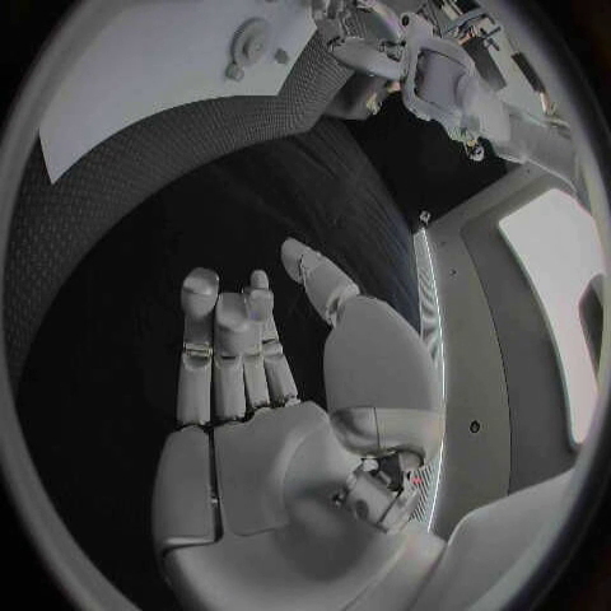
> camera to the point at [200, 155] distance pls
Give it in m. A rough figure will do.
~0.22 metres
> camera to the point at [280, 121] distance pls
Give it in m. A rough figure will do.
~0.36 metres
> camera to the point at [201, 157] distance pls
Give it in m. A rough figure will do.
~0.23 metres
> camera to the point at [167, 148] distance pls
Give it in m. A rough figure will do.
~0.15 metres
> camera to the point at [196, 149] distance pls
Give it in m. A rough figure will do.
~0.20 metres
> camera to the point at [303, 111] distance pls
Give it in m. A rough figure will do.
~0.40 metres
